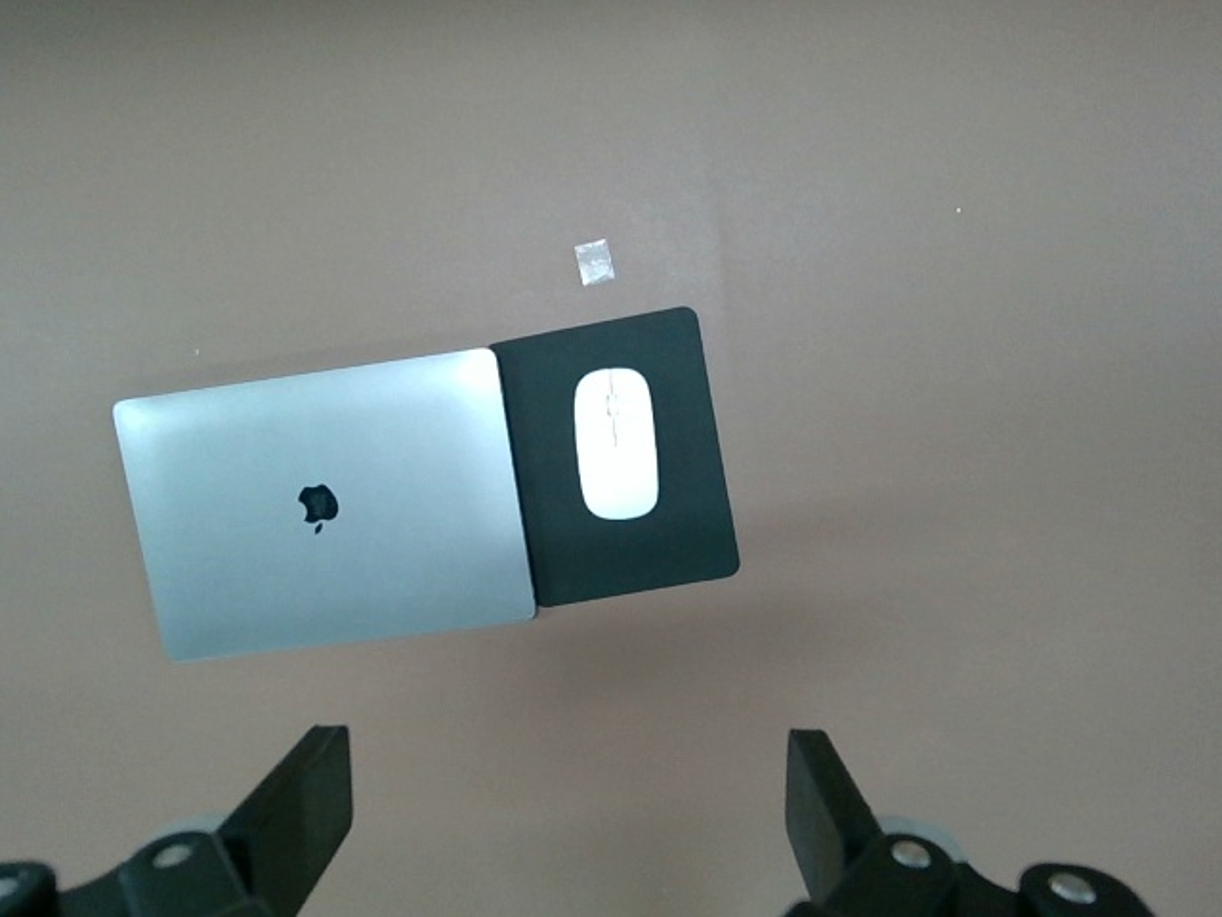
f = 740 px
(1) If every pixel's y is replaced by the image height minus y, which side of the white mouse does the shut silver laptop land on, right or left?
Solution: left
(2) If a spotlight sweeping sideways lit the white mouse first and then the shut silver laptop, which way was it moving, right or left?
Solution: left
